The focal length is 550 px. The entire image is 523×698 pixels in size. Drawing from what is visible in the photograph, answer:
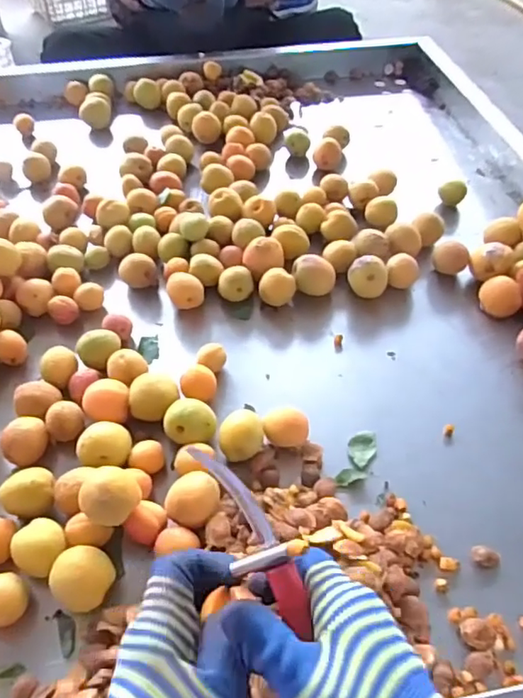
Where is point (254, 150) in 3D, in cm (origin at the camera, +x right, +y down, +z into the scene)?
(-1.0, -29.3, 81.4)

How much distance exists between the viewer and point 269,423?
0.51 meters

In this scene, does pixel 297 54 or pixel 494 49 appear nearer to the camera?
pixel 297 54

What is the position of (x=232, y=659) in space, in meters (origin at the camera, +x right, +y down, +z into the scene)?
(-0.014, 0.149, 0.265)

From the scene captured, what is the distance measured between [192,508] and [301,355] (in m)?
0.23

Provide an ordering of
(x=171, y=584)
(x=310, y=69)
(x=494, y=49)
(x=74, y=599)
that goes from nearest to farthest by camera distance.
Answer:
(x=171, y=584)
(x=74, y=599)
(x=310, y=69)
(x=494, y=49)

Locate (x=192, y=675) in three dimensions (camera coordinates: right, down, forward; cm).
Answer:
(-3.3, 15.4, 26.0)

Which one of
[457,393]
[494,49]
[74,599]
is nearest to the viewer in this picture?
[74,599]

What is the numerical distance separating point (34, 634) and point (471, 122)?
2.999ft

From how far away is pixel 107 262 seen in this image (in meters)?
0.68

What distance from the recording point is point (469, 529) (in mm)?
501

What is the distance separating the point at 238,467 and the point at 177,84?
2.282ft

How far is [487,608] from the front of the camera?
433 millimetres

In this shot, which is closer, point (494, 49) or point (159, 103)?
point (159, 103)

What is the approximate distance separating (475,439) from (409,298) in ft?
0.68

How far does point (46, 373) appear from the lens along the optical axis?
54.0cm

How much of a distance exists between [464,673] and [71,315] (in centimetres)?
50.6

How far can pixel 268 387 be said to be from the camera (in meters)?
0.58

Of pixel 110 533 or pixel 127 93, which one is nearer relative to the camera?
pixel 110 533

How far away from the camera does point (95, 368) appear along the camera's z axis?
0.56 meters

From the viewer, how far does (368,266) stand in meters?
0.63

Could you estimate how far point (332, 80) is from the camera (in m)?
1.02

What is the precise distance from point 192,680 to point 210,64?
953 millimetres
